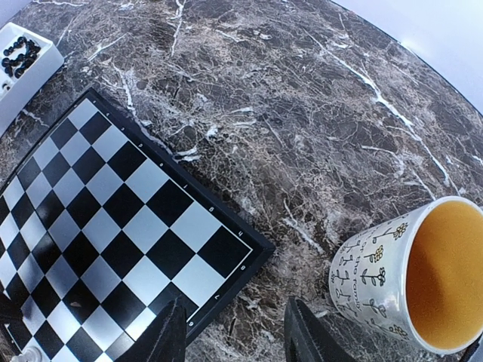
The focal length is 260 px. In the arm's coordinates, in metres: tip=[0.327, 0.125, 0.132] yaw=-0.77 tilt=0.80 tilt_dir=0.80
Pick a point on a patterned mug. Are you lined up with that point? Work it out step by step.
Patterned mug: at (428, 241)
Spot straight below the gripper: (236, 293)
Offset right in the image ≈ 0.135 m
Offset up in the image ≈ 0.025 m
Image right, in the arm's axes = (cos(yaw), sin(yaw)) = (cos(-0.77), sin(-0.77)) = (0.718, -0.696)
Image up, in the arm's axes = (-sin(yaw), cos(yaw)) = (0.696, 0.718)
Move = offset right × image right + offset up × image up = 0.135 × (0.718, -0.696) + 0.025 × (0.696, 0.718) = (0.114, -0.076) m
Goal = tip + move = (0.327, 0.125) + (0.114, -0.076) = (0.441, 0.049) m
Length of the move = √(0.114² + (-0.076)²) = 0.137 m
Lined up (within 0.02 m)? 0.137 ≥ 0.02, so no
